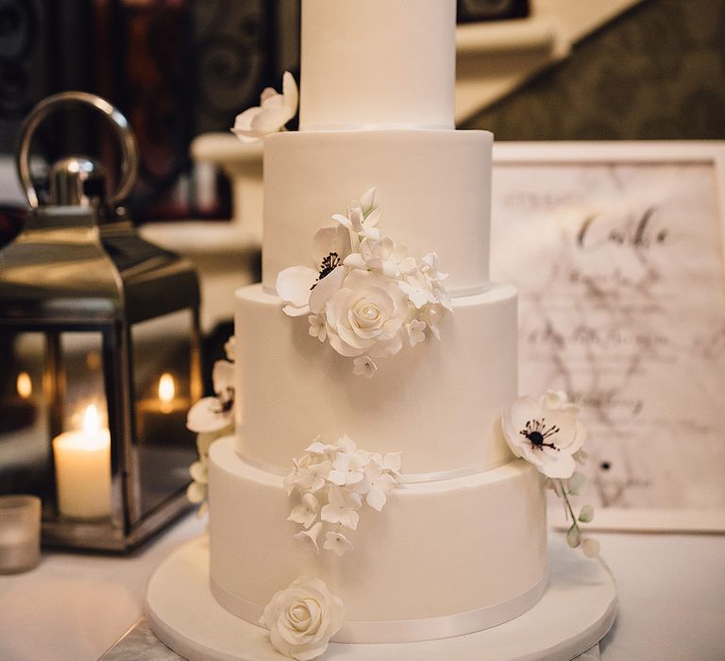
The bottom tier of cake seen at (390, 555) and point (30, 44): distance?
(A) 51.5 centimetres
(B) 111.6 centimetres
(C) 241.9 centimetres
B
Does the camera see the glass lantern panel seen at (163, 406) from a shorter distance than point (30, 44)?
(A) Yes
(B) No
A
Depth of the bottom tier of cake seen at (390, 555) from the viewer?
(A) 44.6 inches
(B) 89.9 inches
A
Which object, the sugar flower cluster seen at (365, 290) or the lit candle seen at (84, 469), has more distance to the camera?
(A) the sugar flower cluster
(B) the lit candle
B
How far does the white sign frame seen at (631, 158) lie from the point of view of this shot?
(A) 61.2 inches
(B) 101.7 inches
A
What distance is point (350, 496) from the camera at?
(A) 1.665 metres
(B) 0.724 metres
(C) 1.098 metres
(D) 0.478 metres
C
